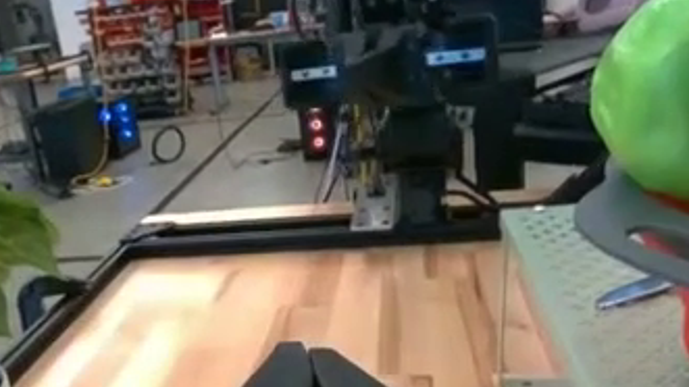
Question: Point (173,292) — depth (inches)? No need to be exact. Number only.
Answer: 24

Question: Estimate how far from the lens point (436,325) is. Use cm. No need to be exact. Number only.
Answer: 52

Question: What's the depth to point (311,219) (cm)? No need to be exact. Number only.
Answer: 73

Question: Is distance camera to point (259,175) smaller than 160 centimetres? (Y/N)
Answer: N

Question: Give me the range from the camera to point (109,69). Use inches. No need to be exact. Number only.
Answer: 176

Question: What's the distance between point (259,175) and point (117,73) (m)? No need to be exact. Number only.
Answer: 1.67

